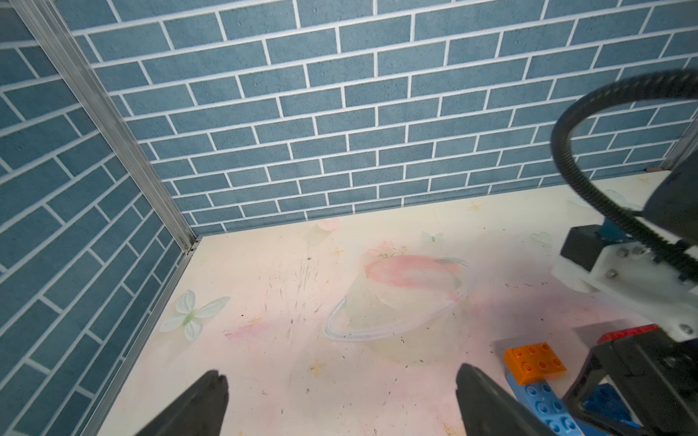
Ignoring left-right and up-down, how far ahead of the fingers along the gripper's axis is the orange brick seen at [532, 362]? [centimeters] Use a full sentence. Looking down the gripper's axis, the fingertips are behind the orange brick seen at [532, 362] by 11.4 centimeters.
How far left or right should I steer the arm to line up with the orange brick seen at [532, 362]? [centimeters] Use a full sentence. Relative to the jaws, the side-to-side position of the orange brick seen at [532, 362] is 20.7 centimeters to the right.
